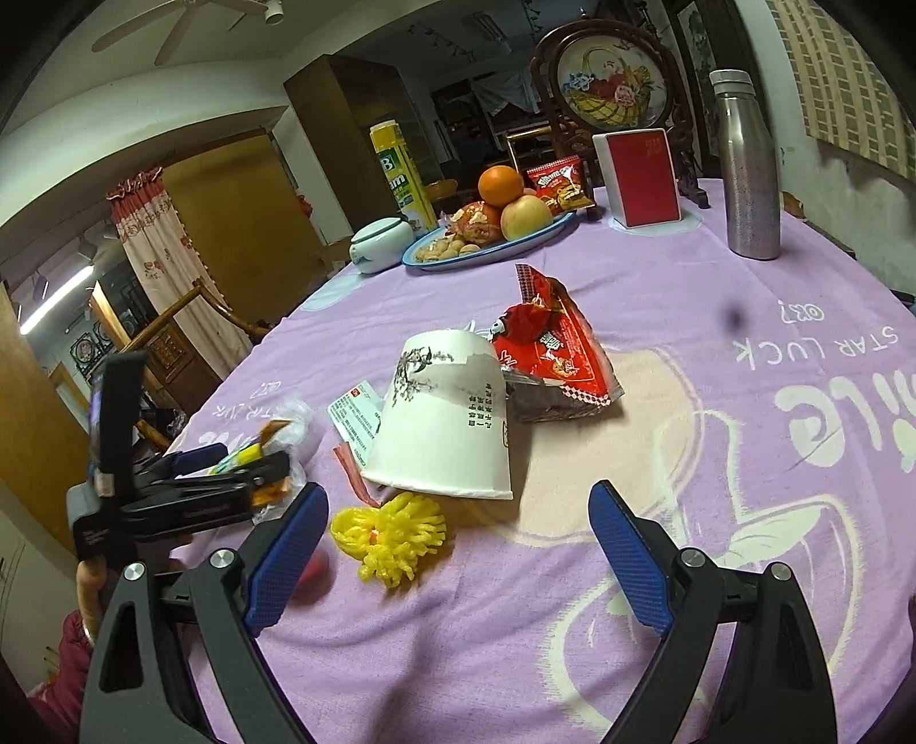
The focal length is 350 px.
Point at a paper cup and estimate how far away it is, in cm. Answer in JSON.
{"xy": [440, 440], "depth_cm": 16.1}
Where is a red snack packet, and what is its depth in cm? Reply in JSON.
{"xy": [558, 182], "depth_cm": 48.5}
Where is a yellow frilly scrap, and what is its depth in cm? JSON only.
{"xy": [389, 538], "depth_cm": 15.3}
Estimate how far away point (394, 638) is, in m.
0.136
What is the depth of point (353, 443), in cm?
23.7
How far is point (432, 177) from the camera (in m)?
2.945
